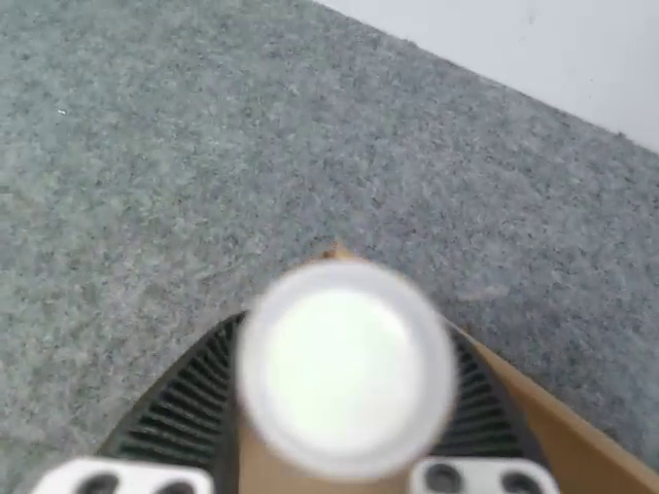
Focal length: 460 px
What's the range from the camera to the spot at pixel (552, 136)?
267 millimetres.
What's the range from the camera to the spot at pixel (479, 82)?
285 millimetres.
What's the range from the camera to the spot at pixel (543, 31)?
240 millimetres.
What's the range from the camera to the spot at pixel (303, 29)?
295 millimetres.
What's the range from the camera to the spot at pixel (179, 466)?
80 millimetres.
What's the range from the camera to the spot at pixel (357, 47)?
290 millimetres.
Please tell me the depth of the spot at pixel (469, 389) as seen from the camera.
96 millimetres.
